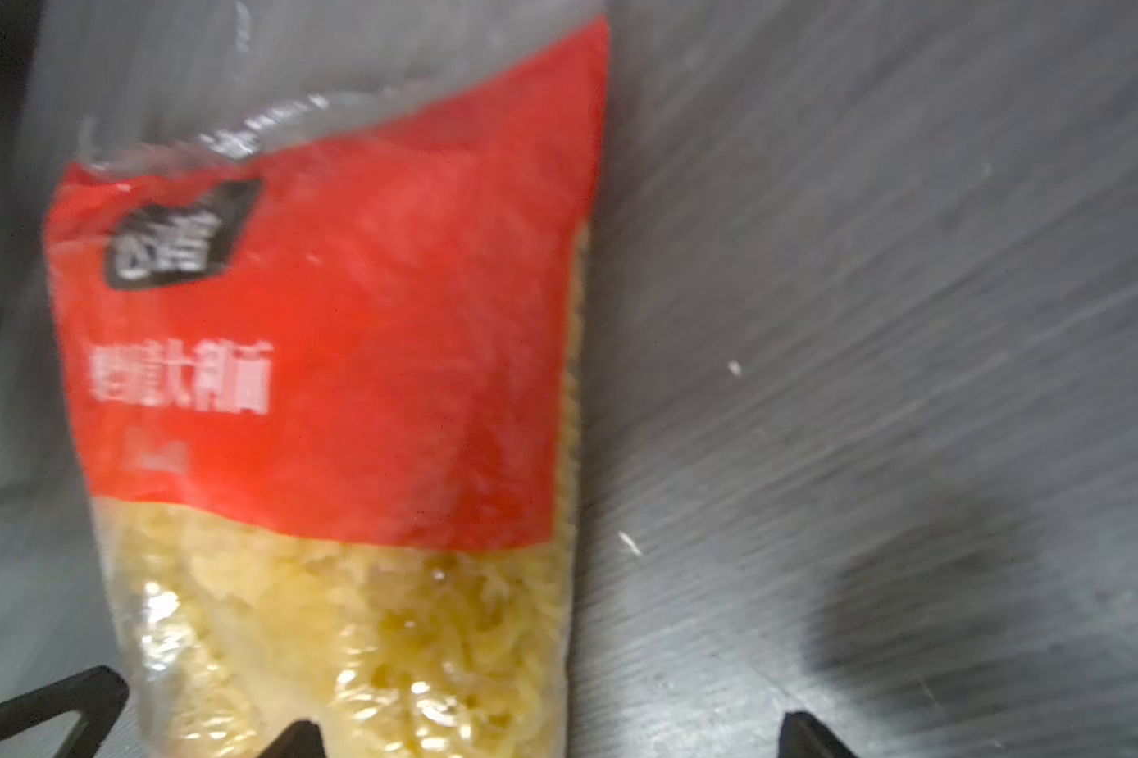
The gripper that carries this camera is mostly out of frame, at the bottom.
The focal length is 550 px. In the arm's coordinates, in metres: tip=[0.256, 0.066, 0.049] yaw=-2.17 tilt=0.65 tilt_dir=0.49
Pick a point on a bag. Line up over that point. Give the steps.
Bag: pixel (328, 354)
Going straight down, the gripper lands at: (640, 633)
Offset right in the image ≈ -0.047 m
Offset up in the image ≈ 0.060 m
Image right, in the arm's axes = (cos(yaw), sin(yaw)) = (cos(-2.17), sin(-2.17)) = (-0.564, -0.826)
Image up, in the arm's axes = (-sin(yaw), cos(yaw)) = (0.826, -0.564)
Move = offset right × image right + offset up × image up = -0.047 × (-0.564, -0.826) + 0.060 × (0.826, -0.564) = (0.076, 0.005) m
Goal = tip + move = (0.256, 0.066) + (0.076, 0.005) = (0.332, 0.071) m
Distance to move = √(0.076² + 0.005²) = 0.076 m
Lined up to begin with (within 0.02 m)? 0.076 ≥ 0.02, so no
